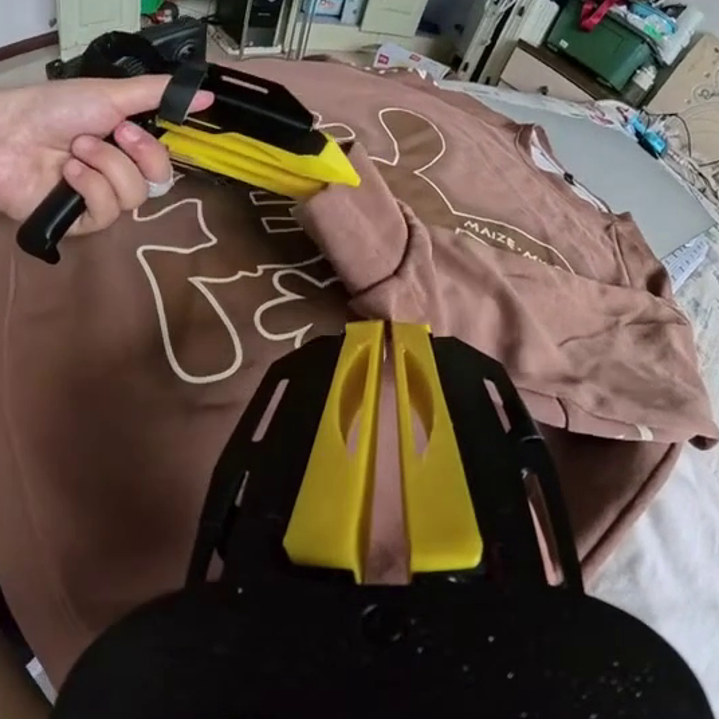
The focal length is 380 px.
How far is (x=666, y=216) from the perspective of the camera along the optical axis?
26.98 inches

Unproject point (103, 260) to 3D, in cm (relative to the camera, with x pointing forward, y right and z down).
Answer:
(23.6, -18.8, -6.8)

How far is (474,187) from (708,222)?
114.6cm

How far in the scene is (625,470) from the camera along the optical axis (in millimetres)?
218

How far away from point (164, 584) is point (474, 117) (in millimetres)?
715

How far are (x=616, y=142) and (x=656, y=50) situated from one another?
1.148 m

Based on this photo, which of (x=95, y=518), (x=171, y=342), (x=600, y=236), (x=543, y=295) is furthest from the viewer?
(x=600, y=236)

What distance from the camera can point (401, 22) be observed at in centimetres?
200.2

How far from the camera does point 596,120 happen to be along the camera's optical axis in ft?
3.295

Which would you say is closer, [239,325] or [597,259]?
[239,325]

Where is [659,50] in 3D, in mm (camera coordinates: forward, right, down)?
(1137, 1528, -1574)

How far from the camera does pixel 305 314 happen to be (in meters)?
0.264

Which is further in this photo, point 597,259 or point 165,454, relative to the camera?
point 597,259

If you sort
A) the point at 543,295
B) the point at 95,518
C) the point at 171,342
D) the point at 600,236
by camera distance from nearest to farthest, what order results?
the point at 95,518 → the point at 171,342 → the point at 543,295 → the point at 600,236

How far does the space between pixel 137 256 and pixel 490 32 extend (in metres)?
2.432

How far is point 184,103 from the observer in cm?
16.3

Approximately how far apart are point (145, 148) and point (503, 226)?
1.180ft

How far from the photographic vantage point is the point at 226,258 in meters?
0.269

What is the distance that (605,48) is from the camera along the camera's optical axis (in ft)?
4.220

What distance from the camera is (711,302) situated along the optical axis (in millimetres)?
541

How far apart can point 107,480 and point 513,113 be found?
3.072 ft

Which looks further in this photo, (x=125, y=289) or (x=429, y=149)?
(x=429, y=149)

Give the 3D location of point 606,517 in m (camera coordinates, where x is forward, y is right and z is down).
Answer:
(0.197, 0.153, 0.102)
